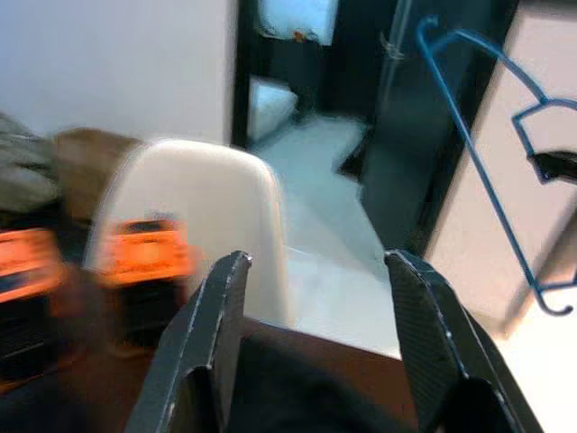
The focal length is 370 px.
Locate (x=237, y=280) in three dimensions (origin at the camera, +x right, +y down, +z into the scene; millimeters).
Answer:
(-13, 16, 92)

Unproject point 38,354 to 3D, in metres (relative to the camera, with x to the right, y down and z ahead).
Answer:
(-0.189, 0.104, 0.272)

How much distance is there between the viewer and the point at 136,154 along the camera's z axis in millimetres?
547

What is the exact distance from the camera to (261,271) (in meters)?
0.525

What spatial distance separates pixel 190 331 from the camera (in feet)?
0.240

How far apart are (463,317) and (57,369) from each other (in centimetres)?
30.8

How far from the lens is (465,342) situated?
70 mm

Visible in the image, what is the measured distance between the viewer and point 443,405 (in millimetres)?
71

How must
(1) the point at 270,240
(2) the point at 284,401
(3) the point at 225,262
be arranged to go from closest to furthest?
1. (3) the point at 225,262
2. (2) the point at 284,401
3. (1) the point at 270,240

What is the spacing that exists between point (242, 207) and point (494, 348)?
463 mm

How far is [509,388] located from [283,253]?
459mm

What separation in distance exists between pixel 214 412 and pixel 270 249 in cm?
44.3

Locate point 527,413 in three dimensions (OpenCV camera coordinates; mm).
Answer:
(41, 34, 63)

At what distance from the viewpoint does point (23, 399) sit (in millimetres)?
255

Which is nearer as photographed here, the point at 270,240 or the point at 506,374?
the point at 506,374

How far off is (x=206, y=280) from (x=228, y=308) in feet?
0.046

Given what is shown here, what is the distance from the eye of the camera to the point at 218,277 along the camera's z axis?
8.8 cm

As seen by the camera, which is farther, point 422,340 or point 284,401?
point 284,401

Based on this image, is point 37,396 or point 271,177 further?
point 271,177

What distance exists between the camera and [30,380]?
26.6 centimetres

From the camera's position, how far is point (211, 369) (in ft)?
0.216

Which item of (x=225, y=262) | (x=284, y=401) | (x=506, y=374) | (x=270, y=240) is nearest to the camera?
(x=506, y=374)

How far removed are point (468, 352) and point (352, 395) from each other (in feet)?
0.726
